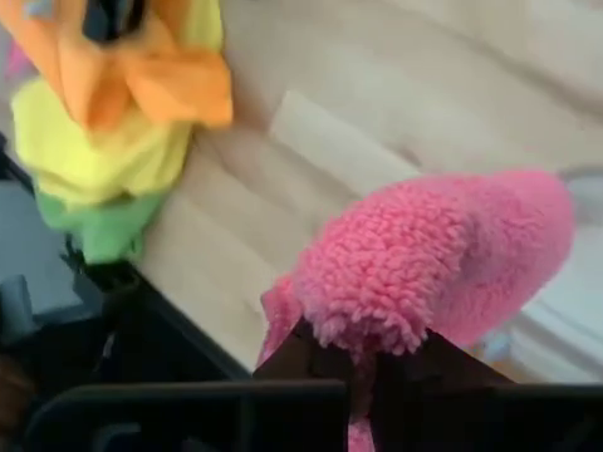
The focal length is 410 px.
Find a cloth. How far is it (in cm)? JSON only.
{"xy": [106, 226], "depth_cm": 37.9}
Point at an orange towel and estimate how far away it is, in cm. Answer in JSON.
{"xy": [148, 73], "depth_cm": 32.4}
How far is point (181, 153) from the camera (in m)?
0.37
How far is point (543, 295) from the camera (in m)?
0.28
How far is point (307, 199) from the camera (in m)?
0.34
